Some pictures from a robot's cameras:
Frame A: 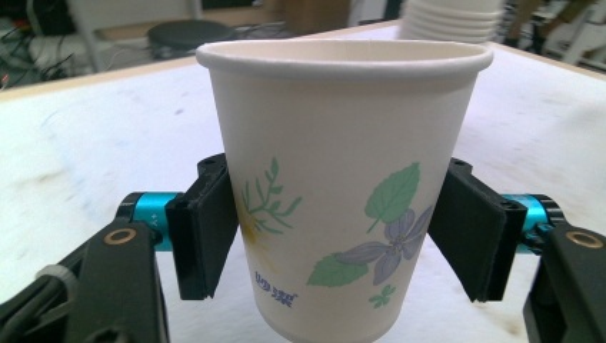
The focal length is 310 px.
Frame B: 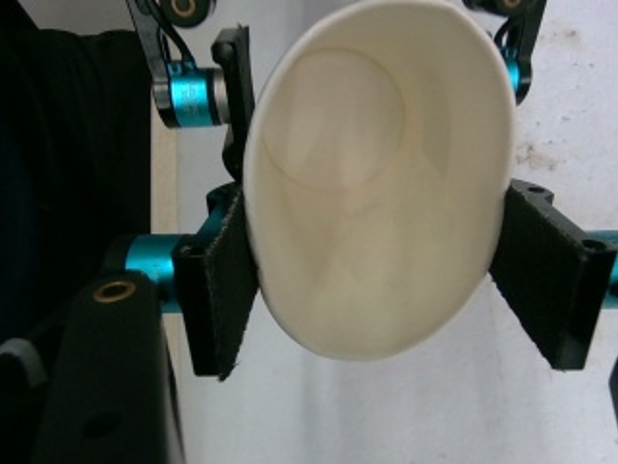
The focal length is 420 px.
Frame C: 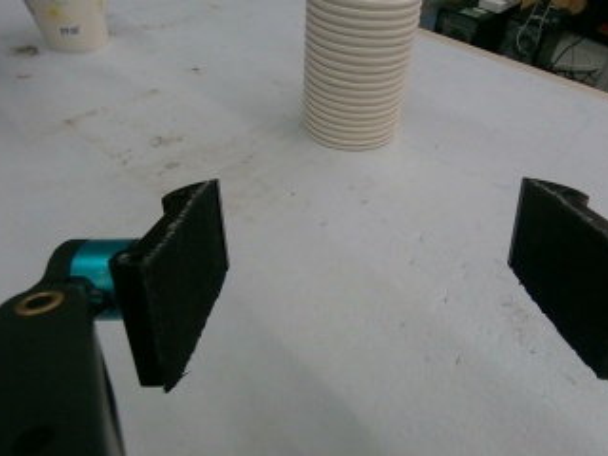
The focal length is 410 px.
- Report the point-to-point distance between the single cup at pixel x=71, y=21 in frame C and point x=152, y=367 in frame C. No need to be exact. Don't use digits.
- forty centimetres
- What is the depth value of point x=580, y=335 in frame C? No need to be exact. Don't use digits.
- eight centimetres
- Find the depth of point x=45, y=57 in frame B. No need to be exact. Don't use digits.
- thirty-two centimetres
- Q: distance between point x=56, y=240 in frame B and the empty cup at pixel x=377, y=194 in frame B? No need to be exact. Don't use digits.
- twenty-six centimetres
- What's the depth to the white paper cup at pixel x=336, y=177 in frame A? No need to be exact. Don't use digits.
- six centimetres
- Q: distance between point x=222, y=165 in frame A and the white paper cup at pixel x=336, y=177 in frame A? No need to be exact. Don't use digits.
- four centimetres
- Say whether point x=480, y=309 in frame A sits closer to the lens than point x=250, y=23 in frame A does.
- yes
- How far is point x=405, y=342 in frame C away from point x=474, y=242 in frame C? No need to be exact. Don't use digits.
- eight centimetres
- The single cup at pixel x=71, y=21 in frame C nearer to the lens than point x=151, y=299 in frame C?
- no
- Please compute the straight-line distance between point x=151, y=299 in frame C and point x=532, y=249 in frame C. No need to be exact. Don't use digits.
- nine centimetres
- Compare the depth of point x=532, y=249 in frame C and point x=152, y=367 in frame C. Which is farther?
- point x=532, y=249 in frame C
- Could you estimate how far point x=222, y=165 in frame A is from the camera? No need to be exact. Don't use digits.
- nine centimetres
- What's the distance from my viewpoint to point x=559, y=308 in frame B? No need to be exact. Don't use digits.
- seven centimetres
